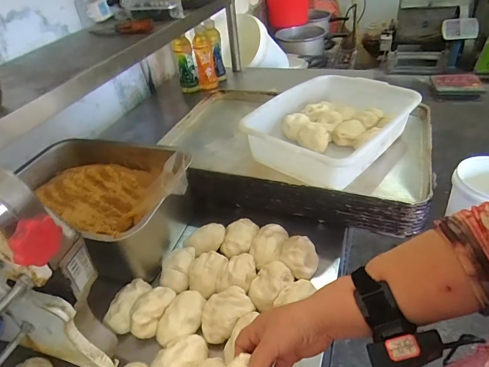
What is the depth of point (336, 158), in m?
0.725
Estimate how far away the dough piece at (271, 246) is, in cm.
65.8
